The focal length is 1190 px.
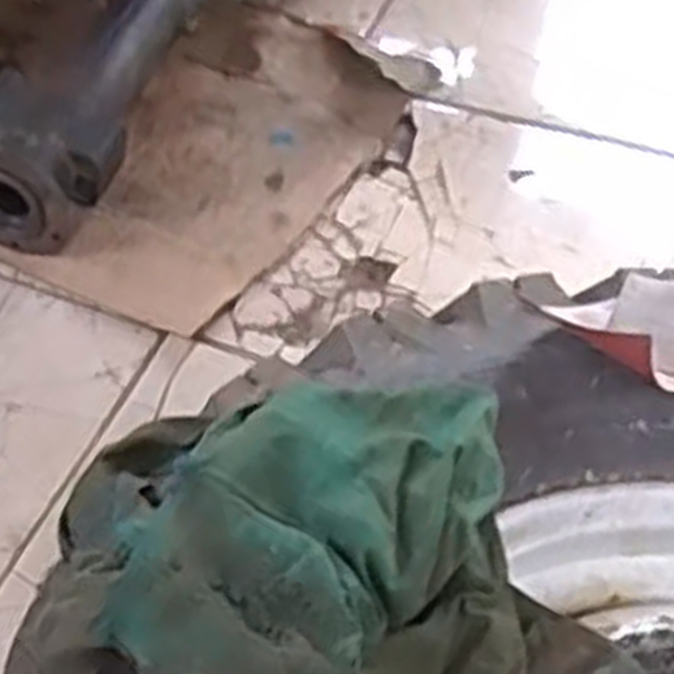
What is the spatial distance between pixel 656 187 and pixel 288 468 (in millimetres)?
710

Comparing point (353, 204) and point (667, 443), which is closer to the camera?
point (667, 443)

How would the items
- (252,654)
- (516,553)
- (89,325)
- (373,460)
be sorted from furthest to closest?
(89,325), (516,553), (373,460), (252,654)

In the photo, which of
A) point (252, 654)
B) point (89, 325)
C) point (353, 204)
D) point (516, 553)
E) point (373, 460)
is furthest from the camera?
point (353, 204)

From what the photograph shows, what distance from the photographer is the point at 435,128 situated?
126.7cm

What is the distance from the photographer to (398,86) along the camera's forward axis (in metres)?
1.291

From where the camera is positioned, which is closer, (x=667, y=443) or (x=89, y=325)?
(x=667, y=443)

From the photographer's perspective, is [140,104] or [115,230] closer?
[115,230]

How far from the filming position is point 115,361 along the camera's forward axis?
102.0cm

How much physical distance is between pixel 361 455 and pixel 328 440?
2.1cm

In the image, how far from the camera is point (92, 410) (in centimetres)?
98.1

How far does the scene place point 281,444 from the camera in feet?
1.999

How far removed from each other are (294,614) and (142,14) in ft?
2.596

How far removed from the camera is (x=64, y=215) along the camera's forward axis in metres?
1.081

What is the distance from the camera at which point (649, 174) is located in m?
1.213

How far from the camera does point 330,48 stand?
133.4 cm

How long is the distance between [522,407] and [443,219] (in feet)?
1.469

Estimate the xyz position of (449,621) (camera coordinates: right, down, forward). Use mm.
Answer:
(61, 154, 640)

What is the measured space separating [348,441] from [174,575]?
0.404 ft

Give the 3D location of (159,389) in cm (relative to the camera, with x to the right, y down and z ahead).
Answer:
(-15.1, 4.4, 100.4)

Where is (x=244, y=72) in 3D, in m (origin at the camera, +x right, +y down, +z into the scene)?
(-0.101, -0.284, 1.305)

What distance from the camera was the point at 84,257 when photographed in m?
1.088

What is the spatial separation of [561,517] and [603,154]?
23.73 inches
